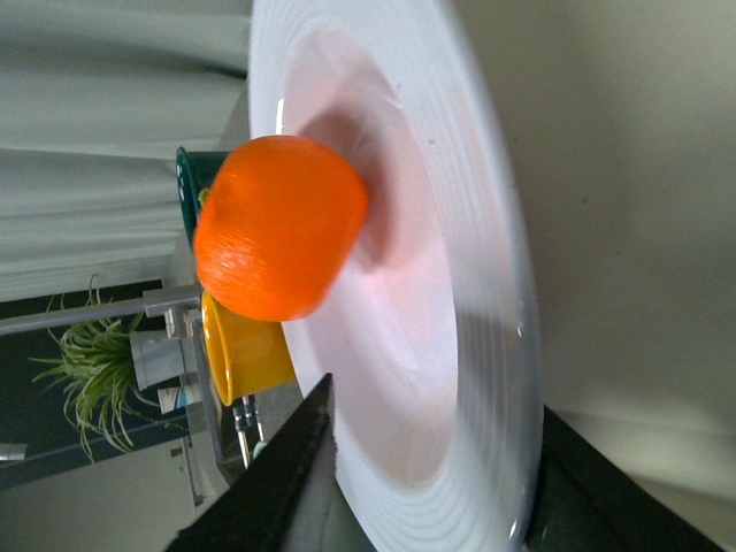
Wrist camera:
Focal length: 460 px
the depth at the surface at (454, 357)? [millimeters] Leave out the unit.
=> 157
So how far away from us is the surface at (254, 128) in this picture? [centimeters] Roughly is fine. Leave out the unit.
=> 24
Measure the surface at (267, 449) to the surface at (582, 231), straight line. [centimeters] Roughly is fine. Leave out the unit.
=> 9
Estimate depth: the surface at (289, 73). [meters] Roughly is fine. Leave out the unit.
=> 0.19
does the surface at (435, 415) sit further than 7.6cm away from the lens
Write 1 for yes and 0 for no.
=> 1
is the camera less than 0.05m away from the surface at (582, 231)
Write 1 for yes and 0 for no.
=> 0
